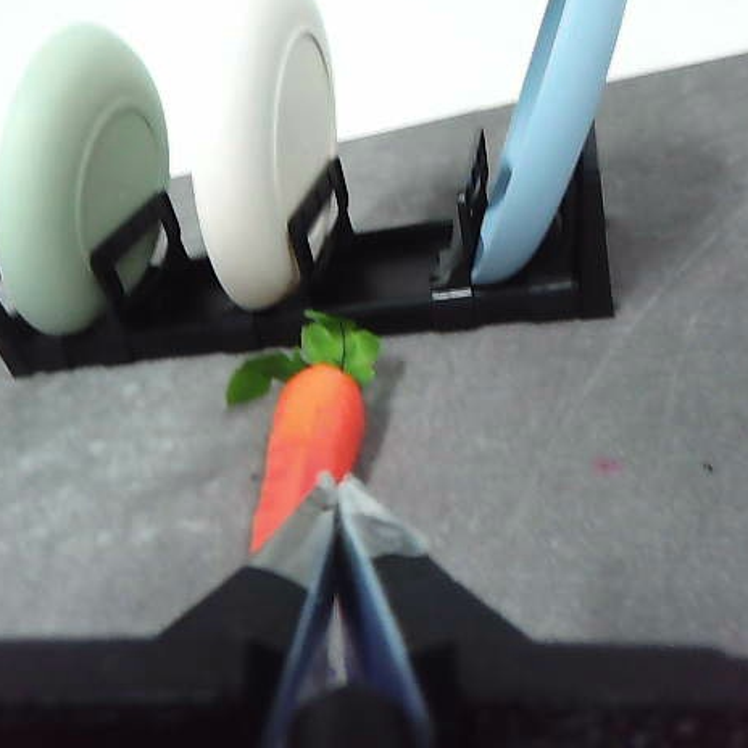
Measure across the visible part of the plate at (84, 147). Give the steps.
True size: about 16.9 cm
Edges: (10, 301), (134, 53)
Size in pixels = sqrt((134 - 10)^2 + (301 - 53)^2) = 277 px
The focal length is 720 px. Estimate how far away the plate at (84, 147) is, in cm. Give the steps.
Depth = focal length * true size / size in pixels = 720 * 16.9 / 277 = 43.9 cm
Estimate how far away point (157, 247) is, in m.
0.536
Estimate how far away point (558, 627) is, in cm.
24.2
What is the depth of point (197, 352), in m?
0.469
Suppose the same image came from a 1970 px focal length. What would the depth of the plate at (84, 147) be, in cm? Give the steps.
Depth = focal length * true size / size in pixels = 1970 * 16.9 / 277 = 120.2 cm
